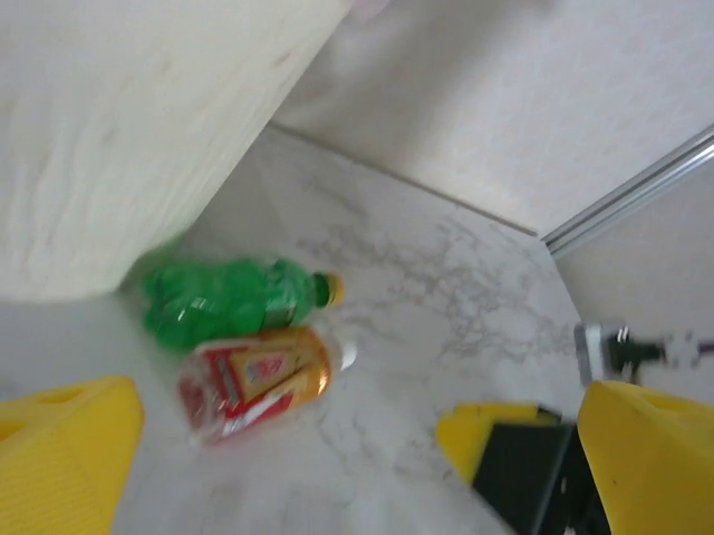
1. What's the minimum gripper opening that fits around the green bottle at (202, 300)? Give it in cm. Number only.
5.5
